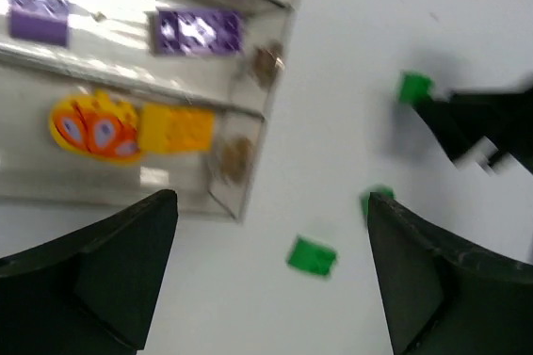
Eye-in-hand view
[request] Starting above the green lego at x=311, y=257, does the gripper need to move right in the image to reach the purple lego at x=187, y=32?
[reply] no
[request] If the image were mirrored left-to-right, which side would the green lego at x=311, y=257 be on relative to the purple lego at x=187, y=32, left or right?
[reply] left
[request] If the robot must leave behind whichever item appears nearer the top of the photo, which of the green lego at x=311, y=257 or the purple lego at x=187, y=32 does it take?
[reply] the green lego
